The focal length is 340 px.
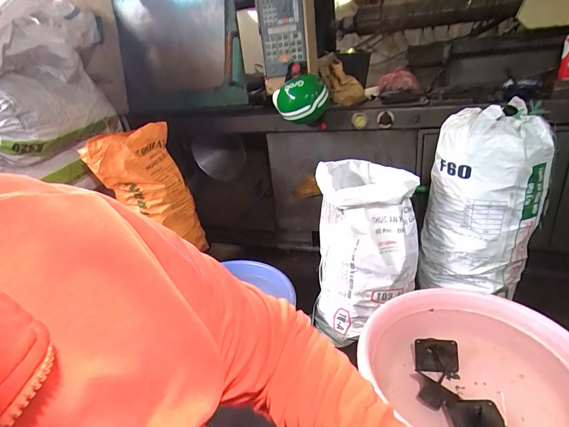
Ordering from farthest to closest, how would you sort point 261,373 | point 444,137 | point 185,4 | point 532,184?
point 185,4
point 444,137
point 532,184
point 261,373

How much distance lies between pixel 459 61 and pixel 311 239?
4.035 ft

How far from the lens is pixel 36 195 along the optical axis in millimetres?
181

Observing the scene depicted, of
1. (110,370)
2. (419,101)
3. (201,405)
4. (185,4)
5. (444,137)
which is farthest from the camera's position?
(185,4)

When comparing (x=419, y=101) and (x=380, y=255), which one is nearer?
(x=380, y=255)

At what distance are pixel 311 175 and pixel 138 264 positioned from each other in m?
1.75

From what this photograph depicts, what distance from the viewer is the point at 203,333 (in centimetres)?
22.9

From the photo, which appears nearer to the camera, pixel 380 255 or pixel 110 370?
pixel 110 370

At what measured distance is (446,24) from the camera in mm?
2150

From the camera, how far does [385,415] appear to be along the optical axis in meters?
0.28

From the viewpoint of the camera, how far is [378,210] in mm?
1234

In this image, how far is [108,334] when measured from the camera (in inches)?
7.12

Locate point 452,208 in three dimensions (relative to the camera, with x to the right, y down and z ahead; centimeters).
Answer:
(64.4, -1.9, 131.5)

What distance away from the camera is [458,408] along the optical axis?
0.66 metres

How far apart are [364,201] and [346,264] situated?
259 mm

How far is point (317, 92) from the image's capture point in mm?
1587

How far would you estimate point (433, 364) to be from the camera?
764mm

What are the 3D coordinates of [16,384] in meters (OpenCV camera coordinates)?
(-0.098, 0.062, 0.126)

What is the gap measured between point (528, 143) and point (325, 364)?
123.9 cm

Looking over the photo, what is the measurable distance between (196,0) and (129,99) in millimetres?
783

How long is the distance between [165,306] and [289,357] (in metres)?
0.16

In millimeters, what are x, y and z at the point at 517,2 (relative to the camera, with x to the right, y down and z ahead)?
(1199, -1084, 1767)

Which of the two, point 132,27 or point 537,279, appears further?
point 132,27
